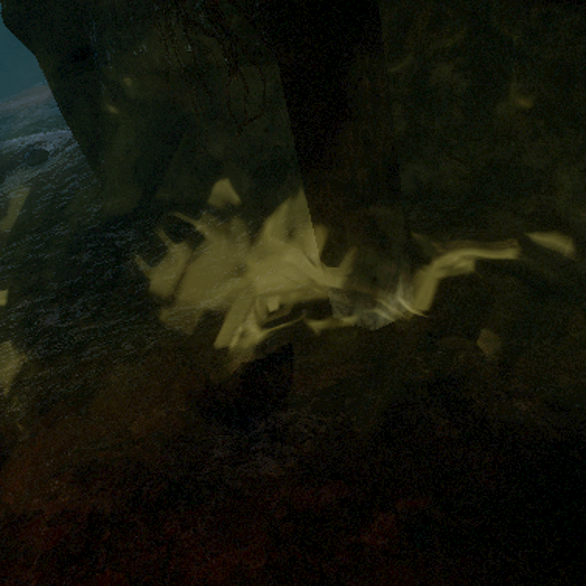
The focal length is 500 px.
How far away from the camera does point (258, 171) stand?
121 inches

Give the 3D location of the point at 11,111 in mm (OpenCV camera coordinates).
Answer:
(-7381, -4631, 13742)

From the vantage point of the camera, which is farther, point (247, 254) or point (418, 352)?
point (247, 254)

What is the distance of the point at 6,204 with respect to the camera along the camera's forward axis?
171 inches

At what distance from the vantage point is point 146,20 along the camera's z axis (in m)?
2.71

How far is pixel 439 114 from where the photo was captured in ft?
7.80

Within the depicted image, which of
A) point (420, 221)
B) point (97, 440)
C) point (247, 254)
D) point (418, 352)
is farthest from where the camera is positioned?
point (247, 254)

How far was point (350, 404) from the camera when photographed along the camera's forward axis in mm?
1472

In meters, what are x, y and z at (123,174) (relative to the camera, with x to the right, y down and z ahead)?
(-1.13, -0.76, 3.45)

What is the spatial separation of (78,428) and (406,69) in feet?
6.47

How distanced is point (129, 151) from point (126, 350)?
192 centimetres

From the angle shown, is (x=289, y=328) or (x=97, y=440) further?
(x=289, y=328)

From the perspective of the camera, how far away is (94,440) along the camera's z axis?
1.45 m

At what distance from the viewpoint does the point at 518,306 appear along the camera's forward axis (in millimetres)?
1761

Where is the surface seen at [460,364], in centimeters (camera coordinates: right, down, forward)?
(53, 24, 158)

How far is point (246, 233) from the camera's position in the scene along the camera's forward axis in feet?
9.31

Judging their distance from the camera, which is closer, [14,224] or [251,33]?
[251,33]

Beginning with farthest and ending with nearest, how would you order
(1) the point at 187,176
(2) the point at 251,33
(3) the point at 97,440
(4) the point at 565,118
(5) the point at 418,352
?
(1) the point at 187,176
(2) the point at 251,33
(4) the point at 565,118
(5) the point at 418,352
(3) the point at 97,440

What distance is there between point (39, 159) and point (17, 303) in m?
3.77

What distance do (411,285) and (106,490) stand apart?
1.23 meters

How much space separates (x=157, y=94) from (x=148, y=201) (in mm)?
641

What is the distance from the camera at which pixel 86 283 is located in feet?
9.14

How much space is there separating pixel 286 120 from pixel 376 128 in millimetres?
1330
